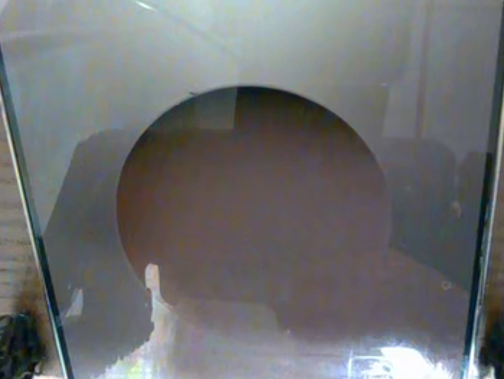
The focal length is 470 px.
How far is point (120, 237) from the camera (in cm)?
8.3
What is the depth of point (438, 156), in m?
0.077
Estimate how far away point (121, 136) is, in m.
0.076
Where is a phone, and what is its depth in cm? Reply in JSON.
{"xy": [251, 65], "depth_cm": 7.2}
